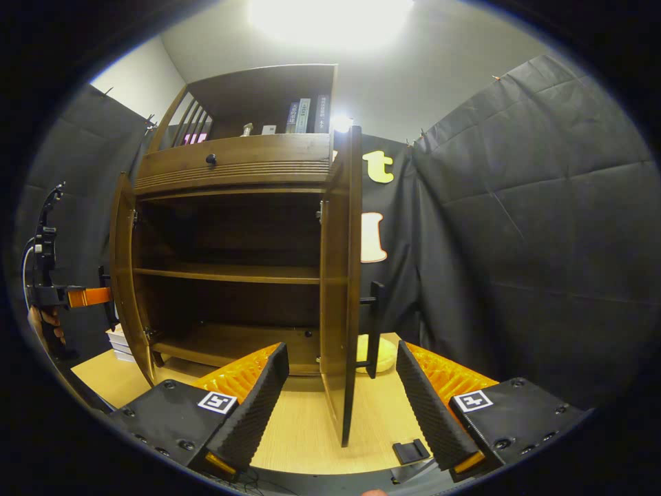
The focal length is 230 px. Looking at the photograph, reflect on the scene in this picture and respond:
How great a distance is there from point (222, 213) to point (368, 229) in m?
0.815

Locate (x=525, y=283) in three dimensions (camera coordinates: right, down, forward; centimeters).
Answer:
(58.7, 11.8, 46.7)

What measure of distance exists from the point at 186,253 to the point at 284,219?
0.415 meters

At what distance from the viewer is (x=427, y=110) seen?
146.3 centimetres

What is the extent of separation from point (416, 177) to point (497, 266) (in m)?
0.895

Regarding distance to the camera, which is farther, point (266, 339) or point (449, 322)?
point (449, 322)

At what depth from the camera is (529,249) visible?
1.482 feet

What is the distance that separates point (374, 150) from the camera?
1348 mm

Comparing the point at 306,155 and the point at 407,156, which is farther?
the point at 407,156

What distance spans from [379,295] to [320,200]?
1.253 feet

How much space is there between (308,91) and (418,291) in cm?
121.0

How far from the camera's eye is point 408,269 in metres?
1.250

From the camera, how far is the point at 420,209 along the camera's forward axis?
1.191 meters

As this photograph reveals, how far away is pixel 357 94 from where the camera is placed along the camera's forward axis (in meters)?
1.431

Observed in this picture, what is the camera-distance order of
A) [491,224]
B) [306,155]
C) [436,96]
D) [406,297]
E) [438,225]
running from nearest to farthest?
[306,155] < [491,224] < [438,225] < [406,297] < [436,96]

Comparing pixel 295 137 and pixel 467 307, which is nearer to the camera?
pixel 295 137

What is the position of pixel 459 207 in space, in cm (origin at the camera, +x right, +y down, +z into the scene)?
(56.3, -20.5, 83.6)

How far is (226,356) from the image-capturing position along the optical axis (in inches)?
19.89

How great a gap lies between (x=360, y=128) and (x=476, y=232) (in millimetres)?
757

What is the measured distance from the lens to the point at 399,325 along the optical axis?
1.249 m

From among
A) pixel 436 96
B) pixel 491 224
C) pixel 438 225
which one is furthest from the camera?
pixel 436 96

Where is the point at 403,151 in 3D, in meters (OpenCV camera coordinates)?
(0.514, -0.790, 1.378)

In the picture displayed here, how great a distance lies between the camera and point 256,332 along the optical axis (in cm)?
71.7
